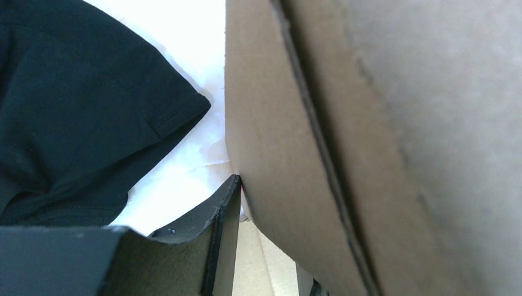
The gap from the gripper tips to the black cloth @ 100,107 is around 126 millimeters.
